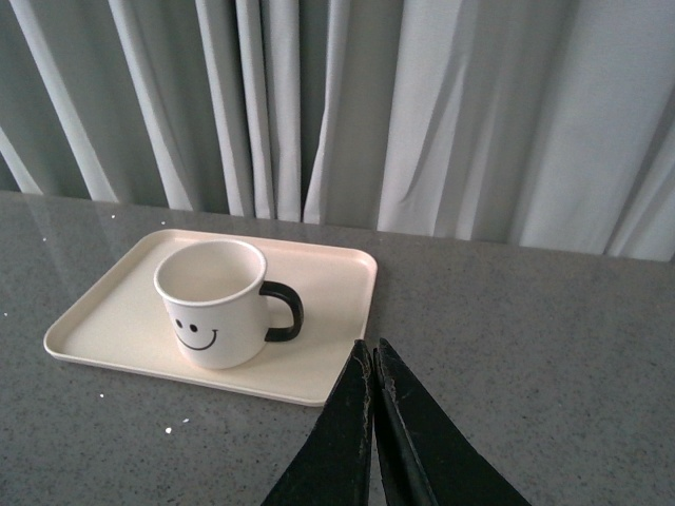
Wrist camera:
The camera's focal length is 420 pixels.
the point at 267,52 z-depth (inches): 19
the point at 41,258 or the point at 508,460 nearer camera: point at 508,460
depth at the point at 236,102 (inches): 21
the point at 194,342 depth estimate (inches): 14
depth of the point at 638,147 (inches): 17
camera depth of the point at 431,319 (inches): 18
